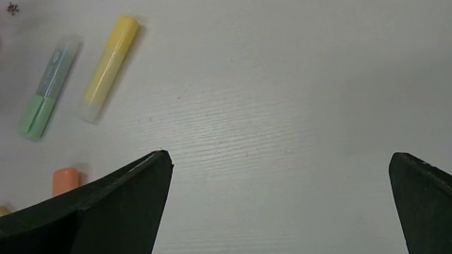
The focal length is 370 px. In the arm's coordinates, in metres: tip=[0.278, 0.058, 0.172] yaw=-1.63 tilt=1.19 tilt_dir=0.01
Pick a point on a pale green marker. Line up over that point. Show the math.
Pale green marker: at (34, 119)
Going straight down, the gripper lands at: (320, 198)
Error right in the picture ≈ -0.287 m
Error up in the picture ≈ 0.083 m
Picture right, in the arm's axes = (cos(yaw), sin(yaw)) = (cos(-1.63), sin(-1.63)) = (-0.059, -0.998)
Picture up, in the arm's axes = (-sin(yaw), cos(yaw)) = (0.998, -0.059)
Move = error right · picture right + error up · picture up = -0.287 · (-0.059, -0.998) + 0.083 · (0.998, -0.059) = (0.100, 0.282) m
New position = tip + move = (0.278, 0.058) + (0.100, 0.282) = (0.378, 0.340) m
Length of the move = √(0.100² + 0.282²) = 0.299 m
Lined up before the move (within 0.02 m)? 0.299 ≥ 0.02, so no
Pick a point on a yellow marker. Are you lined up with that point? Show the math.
Yellow marker: at (123, 36)
Going straight down, the gripper lands at: (320, 198)
Error right in the picture ≈ -0.196 m
Error up in the picture ≈ 0.167 m
Picture right, in the arm's axes = (cos(yaw), sin(yaw)) = (cos(-1.63), sin(-1.63)) = (-0.059, -0.998)
Picture up, in the arm's axes = (-sin(yaw), cos(yaw)) = (0.998, -0.059)
Move = error right · picture right + error up · picture up = -0.196 · (-0.059, -0.998) + 0.167 · (0.998, -0.059) = (0.178, 0.186) m
New position = tip + move = (0.278, 0.058) + (0.178, 0.186) = (0.456, 0.244) m
Length of the move = √(0.178² + 0.186²) = 0.257 m
Lined up (within 0.02 m)? 0.257 ≥ 0.02, so no
